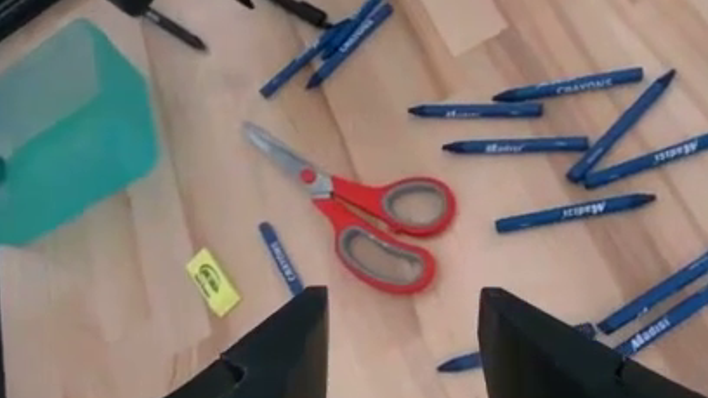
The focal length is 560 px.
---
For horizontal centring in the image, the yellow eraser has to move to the right.
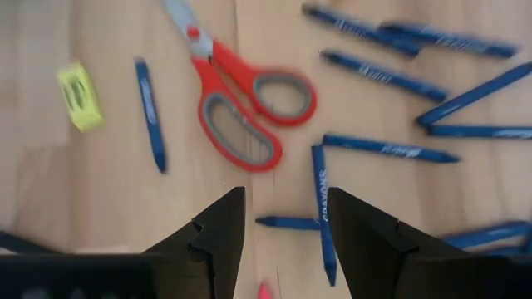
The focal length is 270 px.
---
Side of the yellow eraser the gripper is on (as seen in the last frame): right
